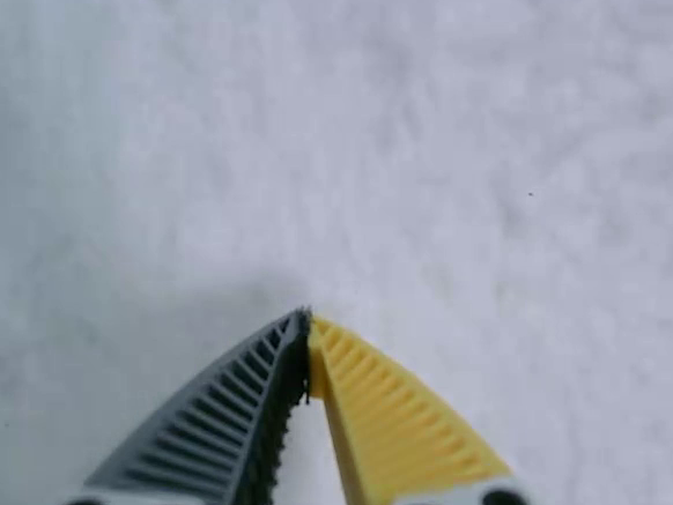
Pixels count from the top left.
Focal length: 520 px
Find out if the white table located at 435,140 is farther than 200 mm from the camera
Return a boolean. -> false
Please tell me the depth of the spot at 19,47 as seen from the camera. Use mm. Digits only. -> 139
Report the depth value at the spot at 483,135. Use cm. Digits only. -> 13.5
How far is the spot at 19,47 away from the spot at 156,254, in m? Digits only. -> 0.068
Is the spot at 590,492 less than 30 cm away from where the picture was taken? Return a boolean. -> true
